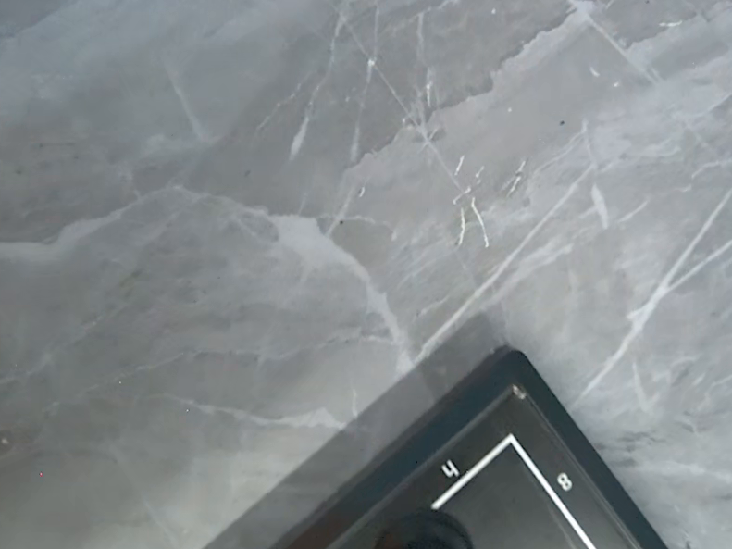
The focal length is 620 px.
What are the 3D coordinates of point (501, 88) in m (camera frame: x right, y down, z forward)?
(0.039, -0.050, 0.172)

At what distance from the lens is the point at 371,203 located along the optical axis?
17.2 cm

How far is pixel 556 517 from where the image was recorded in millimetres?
149

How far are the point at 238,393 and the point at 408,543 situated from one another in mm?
82

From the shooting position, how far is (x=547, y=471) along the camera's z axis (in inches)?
5.88

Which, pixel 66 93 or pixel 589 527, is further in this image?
pixel 66 93

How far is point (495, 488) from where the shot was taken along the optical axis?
14.9cm

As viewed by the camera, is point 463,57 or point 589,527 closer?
point 589,527

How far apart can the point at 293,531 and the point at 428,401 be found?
0.153 ft

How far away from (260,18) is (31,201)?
77mm

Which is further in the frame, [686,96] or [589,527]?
[686,96]

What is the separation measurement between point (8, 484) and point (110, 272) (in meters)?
0.056

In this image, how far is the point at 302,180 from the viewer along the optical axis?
17.3cm

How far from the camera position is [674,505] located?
0.164 m

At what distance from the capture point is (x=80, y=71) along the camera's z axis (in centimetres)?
17.7

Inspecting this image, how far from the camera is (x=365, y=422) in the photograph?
168 millimetres

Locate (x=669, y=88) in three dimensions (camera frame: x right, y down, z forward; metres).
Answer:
(0.088, -0.050, 0.171)

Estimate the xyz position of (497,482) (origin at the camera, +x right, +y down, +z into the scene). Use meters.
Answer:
(0.032, 0.047, 0.149)

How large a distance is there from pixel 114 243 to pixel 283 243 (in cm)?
4.5

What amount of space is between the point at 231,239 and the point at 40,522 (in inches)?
3.24

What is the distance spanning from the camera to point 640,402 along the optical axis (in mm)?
166
